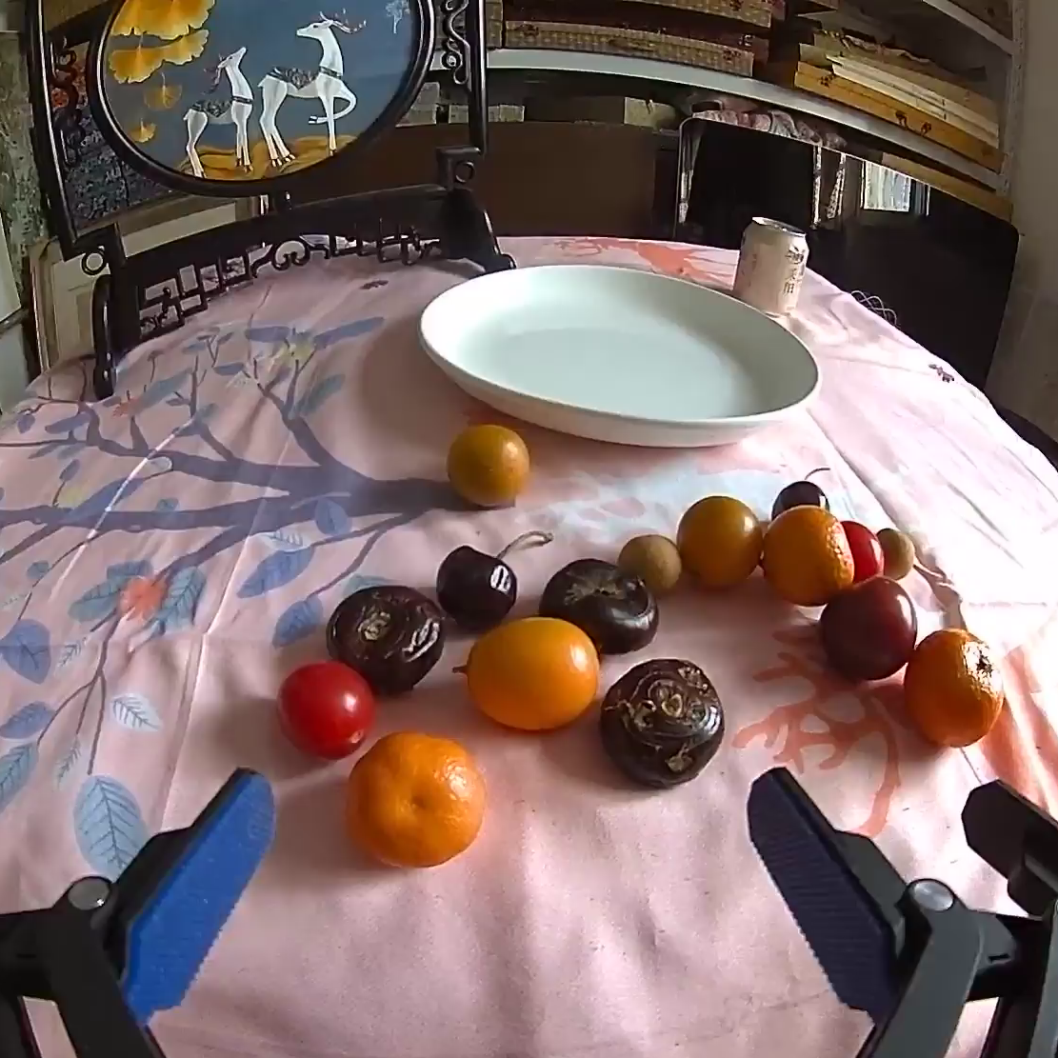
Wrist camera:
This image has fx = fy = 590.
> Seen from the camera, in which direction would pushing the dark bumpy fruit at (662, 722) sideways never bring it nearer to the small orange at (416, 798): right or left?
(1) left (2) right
(2)
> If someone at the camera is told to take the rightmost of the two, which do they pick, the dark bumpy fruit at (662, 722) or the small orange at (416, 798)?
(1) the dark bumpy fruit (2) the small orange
(1)
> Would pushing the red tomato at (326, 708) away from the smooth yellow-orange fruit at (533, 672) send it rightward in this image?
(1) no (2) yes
(1)
